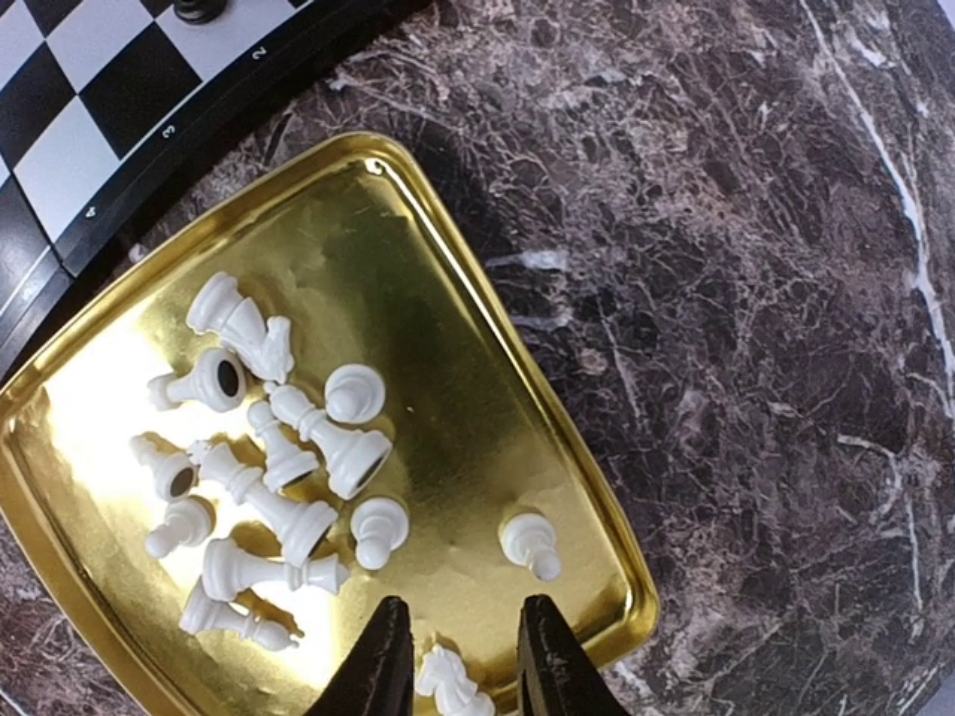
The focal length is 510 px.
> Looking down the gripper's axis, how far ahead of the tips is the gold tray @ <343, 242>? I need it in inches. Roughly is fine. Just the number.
3
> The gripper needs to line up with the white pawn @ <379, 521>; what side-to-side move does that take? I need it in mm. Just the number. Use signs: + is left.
23
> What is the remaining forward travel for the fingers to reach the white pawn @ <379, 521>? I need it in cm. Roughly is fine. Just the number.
4
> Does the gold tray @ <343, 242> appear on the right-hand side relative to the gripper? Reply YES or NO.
NO
